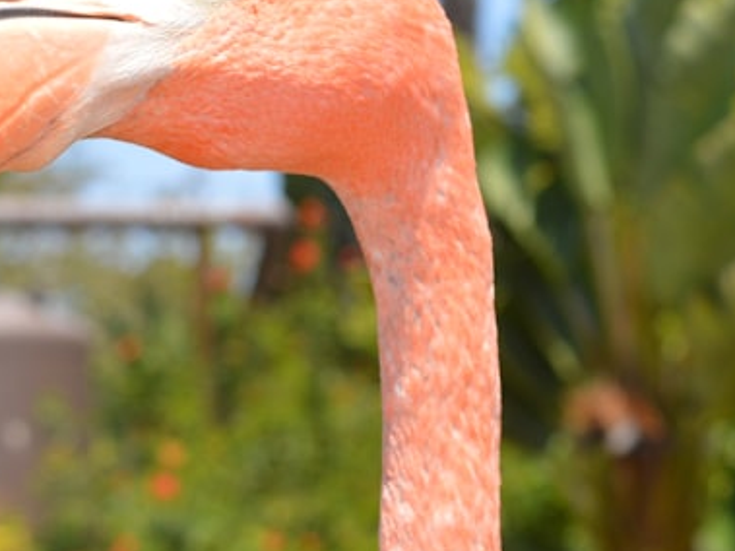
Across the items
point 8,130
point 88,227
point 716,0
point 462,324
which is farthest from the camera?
point 88,227

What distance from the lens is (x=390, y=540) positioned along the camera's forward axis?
1.68 metres

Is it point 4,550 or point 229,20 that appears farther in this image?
point 4,550

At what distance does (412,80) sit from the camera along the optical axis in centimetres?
167

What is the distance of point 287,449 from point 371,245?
9.56 meters

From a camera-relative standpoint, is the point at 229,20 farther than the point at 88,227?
No

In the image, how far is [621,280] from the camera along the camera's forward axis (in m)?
9.46

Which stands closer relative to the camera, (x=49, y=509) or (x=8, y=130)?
(x=8, y=130)

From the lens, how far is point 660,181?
29.8 ft

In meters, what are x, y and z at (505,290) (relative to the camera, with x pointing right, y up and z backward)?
(0.65, -0.07, -10.14)

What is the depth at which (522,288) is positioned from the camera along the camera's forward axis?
33.0ft

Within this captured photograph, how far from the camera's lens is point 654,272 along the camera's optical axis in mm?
9094

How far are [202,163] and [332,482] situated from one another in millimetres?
9382

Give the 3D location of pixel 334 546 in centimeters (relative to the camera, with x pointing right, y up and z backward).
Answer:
(-16, -135, -1061)

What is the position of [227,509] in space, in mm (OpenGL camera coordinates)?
(-699, -1171, -10613)

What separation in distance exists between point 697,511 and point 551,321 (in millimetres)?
1106

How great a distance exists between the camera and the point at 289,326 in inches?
489

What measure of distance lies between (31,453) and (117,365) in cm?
161

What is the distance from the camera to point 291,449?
1120 cm

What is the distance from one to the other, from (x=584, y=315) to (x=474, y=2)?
3654mm

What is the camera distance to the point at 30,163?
4.74ft

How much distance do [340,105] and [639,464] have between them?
27.4ft

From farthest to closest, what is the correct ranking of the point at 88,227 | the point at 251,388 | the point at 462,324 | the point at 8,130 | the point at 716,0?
the point at 88,227, the point at 251,388, the point at 716,0, the point at 462,324, the point at 8,130
